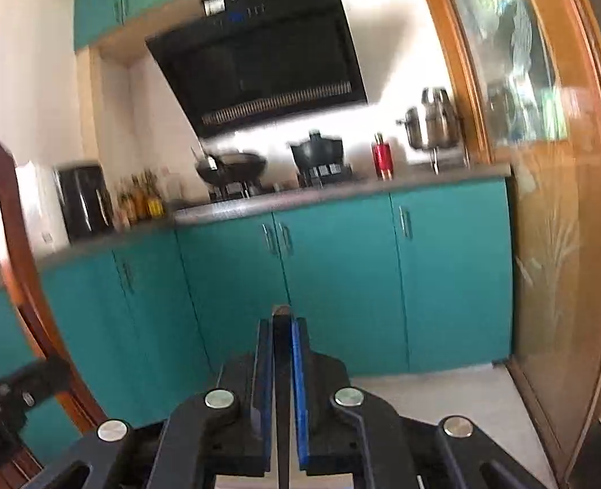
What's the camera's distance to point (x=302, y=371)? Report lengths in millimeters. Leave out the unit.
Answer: 98
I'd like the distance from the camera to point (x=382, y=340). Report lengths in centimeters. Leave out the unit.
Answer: 128.8
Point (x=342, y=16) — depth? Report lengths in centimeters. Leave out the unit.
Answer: 123.9
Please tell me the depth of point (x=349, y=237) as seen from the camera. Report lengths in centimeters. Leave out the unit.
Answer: 123.1
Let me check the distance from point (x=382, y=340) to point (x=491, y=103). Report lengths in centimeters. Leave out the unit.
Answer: 101.3
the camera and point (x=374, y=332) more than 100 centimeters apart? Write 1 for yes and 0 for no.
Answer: 1
